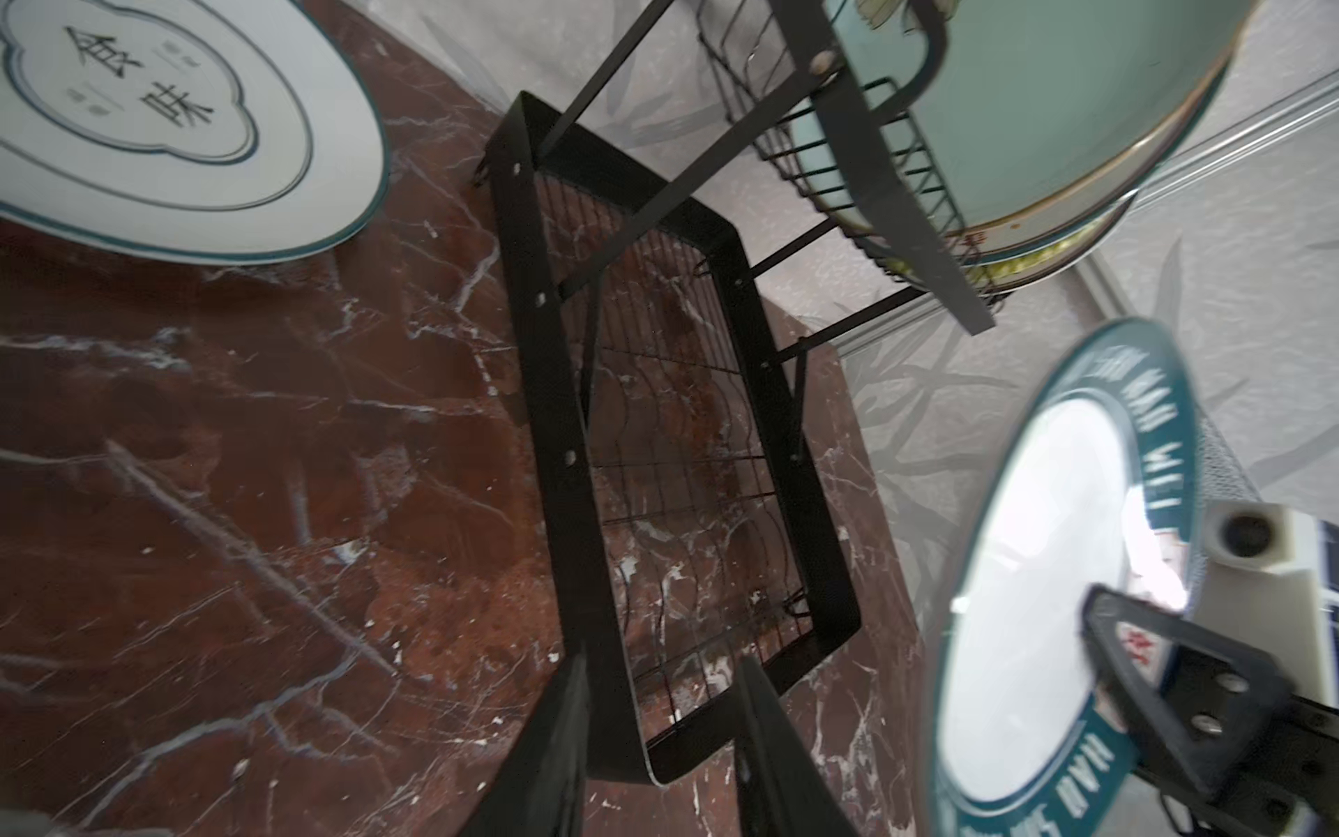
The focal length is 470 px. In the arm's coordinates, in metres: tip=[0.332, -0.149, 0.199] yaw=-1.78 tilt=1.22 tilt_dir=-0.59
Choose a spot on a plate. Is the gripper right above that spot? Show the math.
Plate: at (192, 141)
Going straight down, the gripper lands at: (361, 721)
Gap right in the picture ≈ -0.155 m
Gap up in the picture ≈ 0.227 m
Picture right, in the arm's axes = (cos(yaw), sin(yaw)) = (cos(-1.78), sin(-1.78)) = (-0.208, -0.978)
Picture up, in the arm's axes = (-sin(yaw), cos(yaw)) = (0.978, -0.208)
Move = gap right × picture right + gap up × picture up = -0.155 × (-0.208, -0.978) + 0.227 × (0.978, -0.208) = (0.254, 0.104) m
Target = tip + move = (0.332, -0.149) + (0.254, 0.104) = (0.586, -0.045) m
Distance to move = √(0.254² + 0.104²) = 0.274 m
Lined up (within 0.02 m)? 0.274 ≥ 0.02, so no
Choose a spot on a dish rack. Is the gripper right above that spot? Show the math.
Dish rack: at (694, 547)
Going straight down, the gripper lands at: (361, 721)
Gap right in the picture ≈ 0.219 m
Gap up in the picture ≈ 0.125 m
Picture right, in the arm's axes = (cos(yaw), sin(yaw)) = (cos(-1.78), sin(-1.78)) = (-0.208, -0.978)
Picture up, in the arm's axes = (-sin(yaw), cos(yaw)) = (0.978, -0.208)
Move = gap right × picture right + gap up × picture up = 0.219 × (-0.208, -0.978) + 0.125 × (0.978, -0.208) = (0.077, -0.240) m
Target = tip + move = (0.332, -0.149) + (0.077, -0.240) = (0.409, -0.389) m
Distance to move = √(0.077² + (-0.240)²) = 0.252 m
Lined up (within 0.02 m)? 0.252 ≥ 0.02, so no
